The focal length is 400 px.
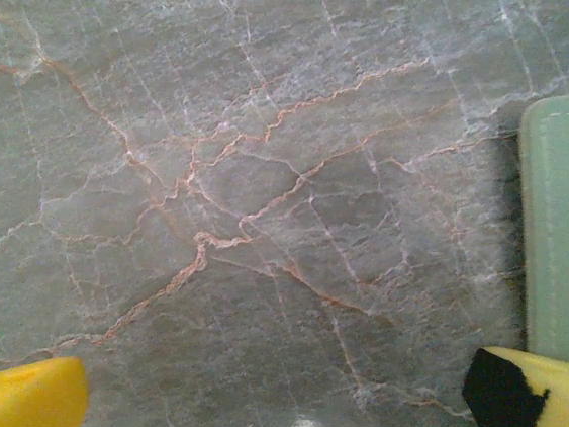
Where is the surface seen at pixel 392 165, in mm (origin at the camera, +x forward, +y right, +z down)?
(94, 25, -11)

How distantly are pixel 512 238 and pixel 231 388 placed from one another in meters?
0.077

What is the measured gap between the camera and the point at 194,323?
0.333 feet

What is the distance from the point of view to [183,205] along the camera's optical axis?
101 millimetres

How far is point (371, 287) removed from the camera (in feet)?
0.313

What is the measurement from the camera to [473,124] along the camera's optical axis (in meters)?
0.091

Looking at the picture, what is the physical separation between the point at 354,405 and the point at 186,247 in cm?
5.7

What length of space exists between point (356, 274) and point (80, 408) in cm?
7.2

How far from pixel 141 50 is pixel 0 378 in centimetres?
8.1

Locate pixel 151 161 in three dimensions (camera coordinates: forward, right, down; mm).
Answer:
(101, -34, -13)

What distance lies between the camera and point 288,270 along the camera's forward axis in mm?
98

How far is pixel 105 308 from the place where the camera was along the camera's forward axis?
0.343 feet

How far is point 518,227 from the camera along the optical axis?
9.1 centimetres

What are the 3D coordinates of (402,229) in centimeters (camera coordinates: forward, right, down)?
(9.4, 2.8, 0.4)

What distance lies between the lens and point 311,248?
0.097 metres

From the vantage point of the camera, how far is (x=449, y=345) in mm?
93

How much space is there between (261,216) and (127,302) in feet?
0.140

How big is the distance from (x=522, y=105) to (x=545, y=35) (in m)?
0.016
